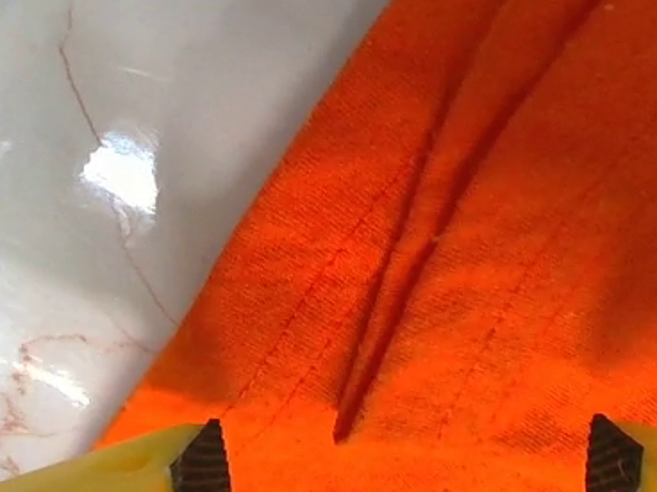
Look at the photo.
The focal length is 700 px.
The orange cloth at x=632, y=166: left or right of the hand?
right
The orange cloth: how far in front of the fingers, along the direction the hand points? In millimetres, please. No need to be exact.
13
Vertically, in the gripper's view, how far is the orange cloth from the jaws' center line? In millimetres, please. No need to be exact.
up 37
